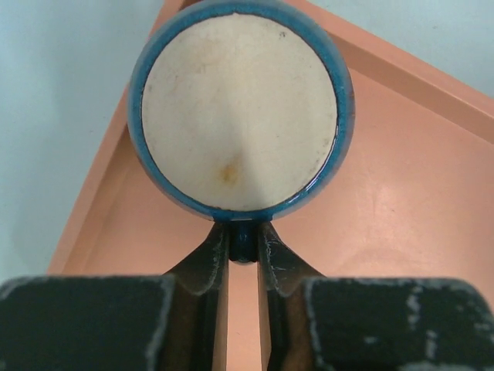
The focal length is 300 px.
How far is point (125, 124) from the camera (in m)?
0.15
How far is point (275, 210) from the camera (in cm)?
11.3
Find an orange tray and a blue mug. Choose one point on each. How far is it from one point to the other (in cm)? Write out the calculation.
Orange tray: pixel (405, 209), depth ≈ 16.6 cm
Blue mug: pixel (242, 104), depth ≈ 10.7 cm
Gap across the image ≈ 9.9 cm
Depth gap = 16.6 − 10.7 = 5.9 cm
Total distance = √(gap across the image² + depth gap²) = √(9.9² + 5.9²) = 11.5 cm
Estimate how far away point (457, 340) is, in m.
0.03
